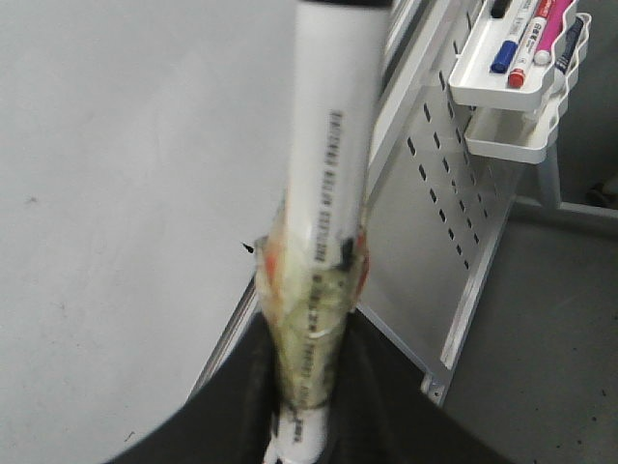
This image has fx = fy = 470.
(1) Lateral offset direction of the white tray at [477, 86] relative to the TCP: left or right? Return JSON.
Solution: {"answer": "right"}
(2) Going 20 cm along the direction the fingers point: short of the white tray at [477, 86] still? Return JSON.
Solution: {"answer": true}
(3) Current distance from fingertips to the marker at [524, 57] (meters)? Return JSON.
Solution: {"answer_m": 0.443}
